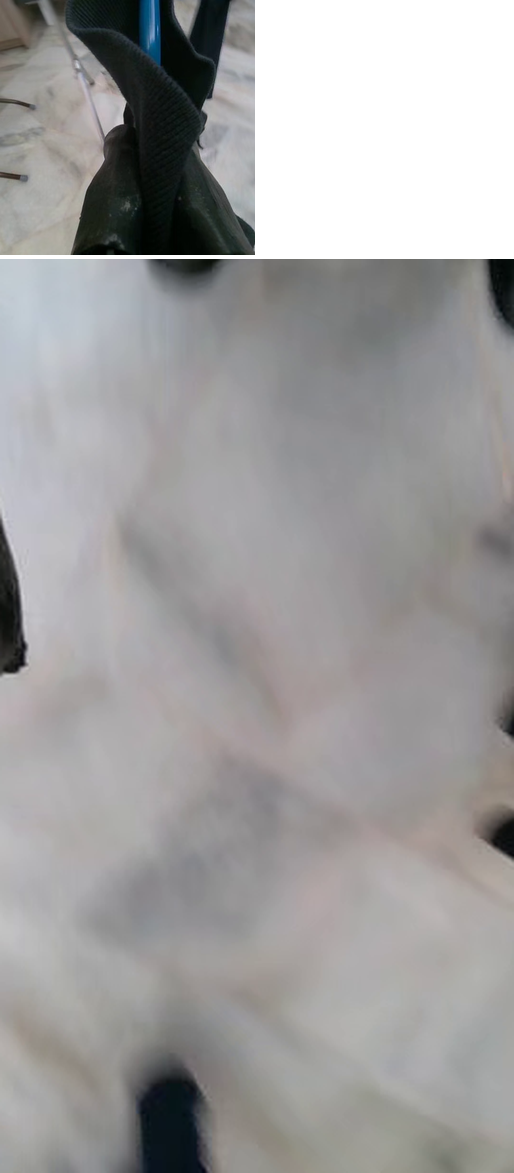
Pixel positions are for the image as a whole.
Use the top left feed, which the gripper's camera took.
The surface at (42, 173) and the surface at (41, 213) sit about 16.0 centimeters from each other.
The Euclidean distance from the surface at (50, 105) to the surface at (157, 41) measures 107.5 centimeters.
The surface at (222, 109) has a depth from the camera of 94.7 centimeters.
